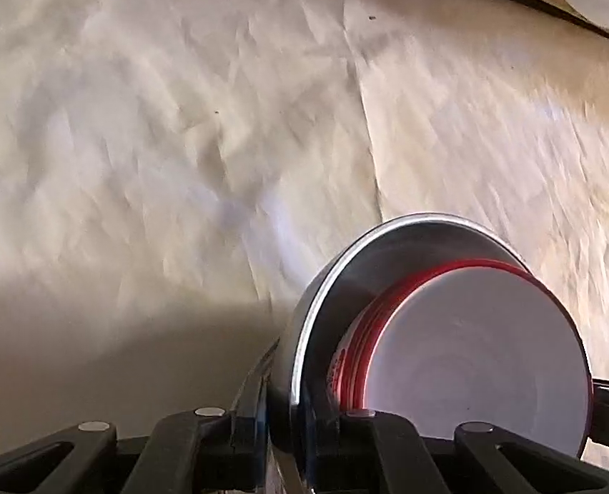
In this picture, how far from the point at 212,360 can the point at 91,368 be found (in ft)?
0.166

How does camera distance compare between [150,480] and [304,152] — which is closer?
[150,480]

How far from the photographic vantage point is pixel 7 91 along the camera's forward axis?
21.4cm

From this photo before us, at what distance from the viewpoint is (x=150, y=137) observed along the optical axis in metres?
0.238

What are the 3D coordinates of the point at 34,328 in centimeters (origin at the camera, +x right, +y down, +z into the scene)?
(-10.6, 3.2, 19.0)

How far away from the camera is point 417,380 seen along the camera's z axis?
0.151 m

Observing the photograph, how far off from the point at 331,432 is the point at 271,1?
26.3cm

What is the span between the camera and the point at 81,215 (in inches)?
8.40

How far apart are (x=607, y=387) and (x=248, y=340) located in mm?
146

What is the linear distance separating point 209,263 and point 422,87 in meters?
0.182

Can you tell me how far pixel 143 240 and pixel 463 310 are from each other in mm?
135

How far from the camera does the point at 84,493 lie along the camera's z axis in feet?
0.239

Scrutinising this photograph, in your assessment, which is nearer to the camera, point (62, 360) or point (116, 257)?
point (62, 360)

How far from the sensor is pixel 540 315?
163 mm

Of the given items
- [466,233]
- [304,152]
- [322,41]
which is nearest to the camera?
[466,233]

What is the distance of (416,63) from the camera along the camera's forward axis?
1.071ft

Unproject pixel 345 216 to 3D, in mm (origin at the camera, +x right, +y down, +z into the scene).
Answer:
(20, -15, 265)

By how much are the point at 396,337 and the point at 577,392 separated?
72 mm

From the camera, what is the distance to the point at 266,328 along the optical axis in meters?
0.231

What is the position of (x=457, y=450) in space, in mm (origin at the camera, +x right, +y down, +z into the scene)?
(29, 38, 93)

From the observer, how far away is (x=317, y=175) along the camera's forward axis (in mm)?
267

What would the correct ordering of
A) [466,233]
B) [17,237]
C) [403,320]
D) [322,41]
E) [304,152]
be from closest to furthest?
[403,320]
[466,233]
[17,237]
[304,152]
[322,41]

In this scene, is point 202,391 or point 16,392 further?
point 202,391
